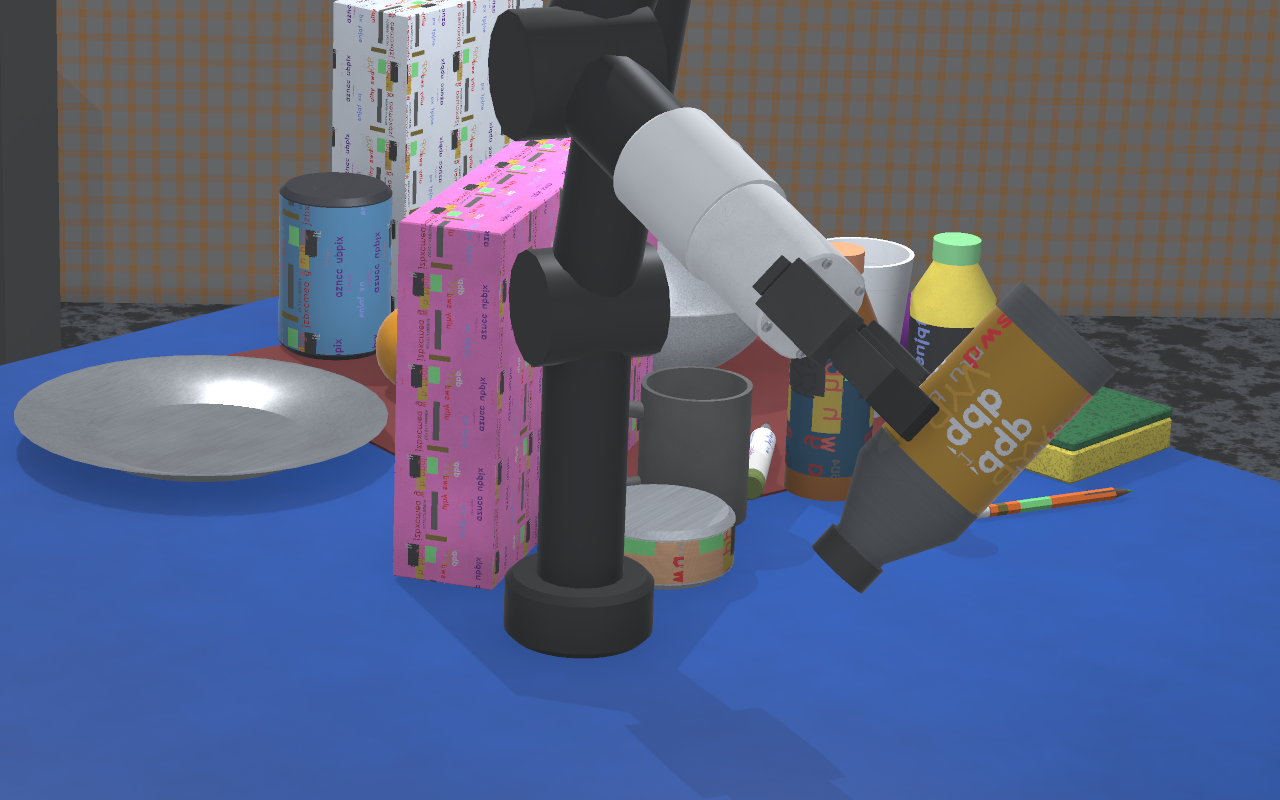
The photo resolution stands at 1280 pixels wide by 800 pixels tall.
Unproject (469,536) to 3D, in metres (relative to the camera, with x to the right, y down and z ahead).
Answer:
(-0.095, 0.076, 2.083)

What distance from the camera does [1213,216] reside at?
18.901 ft

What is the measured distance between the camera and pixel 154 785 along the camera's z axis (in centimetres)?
183.4

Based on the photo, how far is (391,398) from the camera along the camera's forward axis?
7.869 ft

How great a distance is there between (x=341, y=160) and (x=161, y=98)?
3.109 m

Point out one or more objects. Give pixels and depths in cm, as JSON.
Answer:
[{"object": "plate", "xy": [200, 416], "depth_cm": 234.5}, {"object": "bottle", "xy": [967, 437], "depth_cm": 158.2}]

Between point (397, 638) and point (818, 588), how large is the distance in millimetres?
250

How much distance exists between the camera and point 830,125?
5670mm

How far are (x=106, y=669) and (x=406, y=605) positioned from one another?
7.23 inches

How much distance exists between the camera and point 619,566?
2.018m

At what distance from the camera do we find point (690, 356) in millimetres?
2419

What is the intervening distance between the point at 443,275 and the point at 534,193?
0.092 meters

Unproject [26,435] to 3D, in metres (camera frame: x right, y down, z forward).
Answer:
(-0.368, 0.021, 2.250)

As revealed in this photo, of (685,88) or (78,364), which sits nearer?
(78,364)

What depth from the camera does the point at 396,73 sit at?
2.481 metres

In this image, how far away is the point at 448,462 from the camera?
207.4cm

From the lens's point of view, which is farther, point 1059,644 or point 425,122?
point 425,122

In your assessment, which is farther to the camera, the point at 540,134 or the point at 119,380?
the point at 119,380
